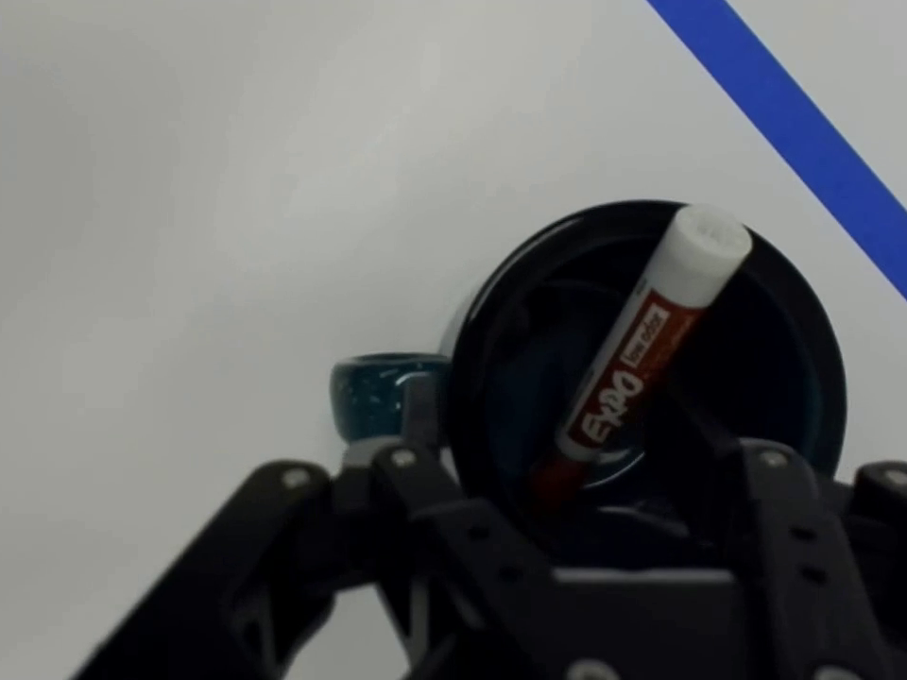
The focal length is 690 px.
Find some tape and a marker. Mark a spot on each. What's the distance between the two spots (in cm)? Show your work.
Tape: pixel (849, 188), depth ≈ 26.7 cm
Marker: pixel (633, 354), depth ≈ 17.7 cm
Difference across the image ≈ 12.8 cm
Depth difference = 26.7 - 17.7 = 9.0 cm
Total distance = sqrt(difference across the image^2 + depth difference^2) = sqrt(12.8^2 + 9.0^2) = 15.6 cm
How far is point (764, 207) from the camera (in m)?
0.266
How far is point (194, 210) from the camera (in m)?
0.255
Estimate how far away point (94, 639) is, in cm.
26.0
